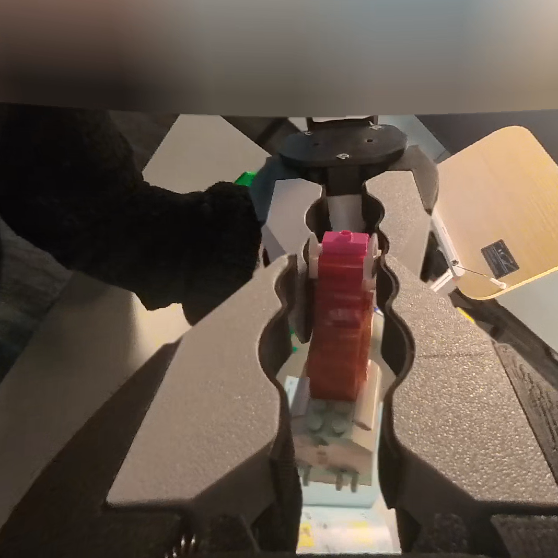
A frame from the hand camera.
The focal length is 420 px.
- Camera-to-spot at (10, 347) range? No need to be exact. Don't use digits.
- Fifty-four centimetres
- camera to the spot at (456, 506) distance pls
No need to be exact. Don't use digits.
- Six centimetres
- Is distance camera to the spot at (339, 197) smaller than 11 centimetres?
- Nope
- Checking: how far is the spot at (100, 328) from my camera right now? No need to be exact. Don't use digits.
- Forty-two centimetres
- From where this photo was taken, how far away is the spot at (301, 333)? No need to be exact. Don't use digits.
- Fifteen centimetres
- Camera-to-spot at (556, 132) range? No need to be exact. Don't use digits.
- One hundred forty-eight centimetres
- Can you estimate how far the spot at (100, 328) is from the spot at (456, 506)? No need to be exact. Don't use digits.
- Forty-one centimetres
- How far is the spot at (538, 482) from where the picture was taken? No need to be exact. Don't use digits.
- Six centimetres
